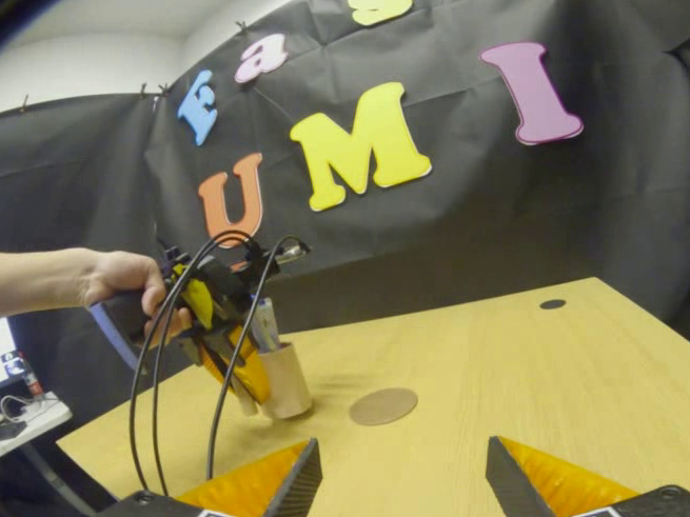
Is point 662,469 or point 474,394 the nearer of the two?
point 662,469

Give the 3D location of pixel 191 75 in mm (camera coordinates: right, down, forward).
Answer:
(-789, -1019, 1286)

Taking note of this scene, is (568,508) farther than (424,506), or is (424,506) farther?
(424,506)

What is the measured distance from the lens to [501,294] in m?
0.706

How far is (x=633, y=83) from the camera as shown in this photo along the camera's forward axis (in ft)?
1.476

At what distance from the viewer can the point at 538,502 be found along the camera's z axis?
0.064 meters

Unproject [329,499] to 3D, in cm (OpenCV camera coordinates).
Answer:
(-2.5, 23.4, 22.4)

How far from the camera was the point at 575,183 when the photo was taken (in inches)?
22.93

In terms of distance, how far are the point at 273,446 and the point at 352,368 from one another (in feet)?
0.755

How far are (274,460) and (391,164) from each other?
773mm

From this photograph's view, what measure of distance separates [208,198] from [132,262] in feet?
3.096

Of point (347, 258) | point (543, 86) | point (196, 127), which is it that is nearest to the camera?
point (543, 86)

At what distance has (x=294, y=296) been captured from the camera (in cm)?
94.6

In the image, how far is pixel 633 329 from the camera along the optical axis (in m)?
0.325

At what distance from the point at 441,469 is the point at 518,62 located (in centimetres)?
86.5

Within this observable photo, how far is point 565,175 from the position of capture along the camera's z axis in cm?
59.0

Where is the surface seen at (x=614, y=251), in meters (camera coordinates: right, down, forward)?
(0.573, -0.037, 0.560)

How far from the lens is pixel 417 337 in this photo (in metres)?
0.599

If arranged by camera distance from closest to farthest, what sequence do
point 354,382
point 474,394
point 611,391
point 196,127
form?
1. point 611,391
2. point 474,394
3. point 354,382
4. point 196,127

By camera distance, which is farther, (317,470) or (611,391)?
(611,391)

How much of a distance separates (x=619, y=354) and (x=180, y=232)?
138.9 centimetres

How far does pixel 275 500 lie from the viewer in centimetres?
8.4

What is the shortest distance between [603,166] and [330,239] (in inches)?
27.11
